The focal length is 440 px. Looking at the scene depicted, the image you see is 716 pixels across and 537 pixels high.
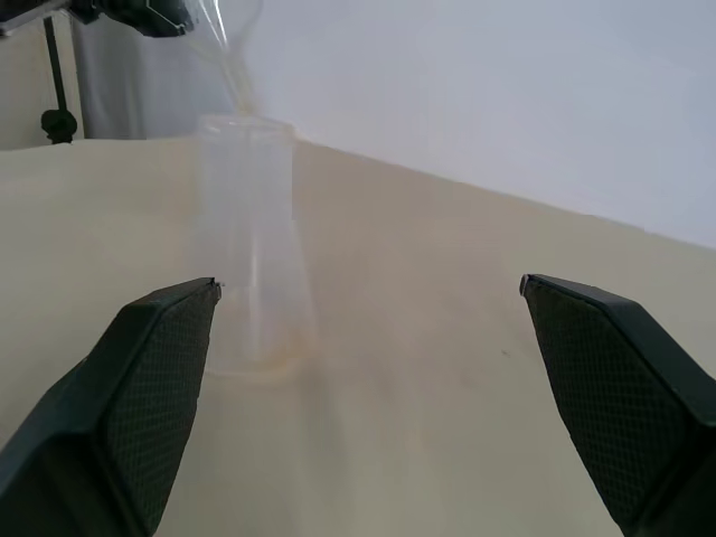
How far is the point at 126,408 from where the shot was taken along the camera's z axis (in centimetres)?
6.0

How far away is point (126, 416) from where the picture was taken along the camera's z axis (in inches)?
2.38

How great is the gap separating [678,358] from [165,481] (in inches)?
3.23

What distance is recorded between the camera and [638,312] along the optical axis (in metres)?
0.071

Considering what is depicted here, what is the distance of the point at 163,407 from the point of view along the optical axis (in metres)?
0.072

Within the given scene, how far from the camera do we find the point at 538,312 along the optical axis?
0.308ft

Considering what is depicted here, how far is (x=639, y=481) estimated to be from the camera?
0.064 metres

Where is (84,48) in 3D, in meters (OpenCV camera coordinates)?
(-0.523, -0.429, 0.849)

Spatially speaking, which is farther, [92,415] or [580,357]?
[580,357]

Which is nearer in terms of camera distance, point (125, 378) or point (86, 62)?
point (125, 378)

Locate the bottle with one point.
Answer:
[250,239]

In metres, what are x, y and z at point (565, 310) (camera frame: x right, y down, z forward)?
(0.040, 0.008, 0.082)

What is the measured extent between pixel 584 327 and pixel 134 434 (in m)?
0.074

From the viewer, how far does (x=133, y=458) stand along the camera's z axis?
2.44 inches

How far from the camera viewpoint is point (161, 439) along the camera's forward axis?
0.233ft

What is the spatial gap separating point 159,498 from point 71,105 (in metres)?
1.054

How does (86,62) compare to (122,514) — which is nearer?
(122,514)

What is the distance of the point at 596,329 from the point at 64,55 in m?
1.092
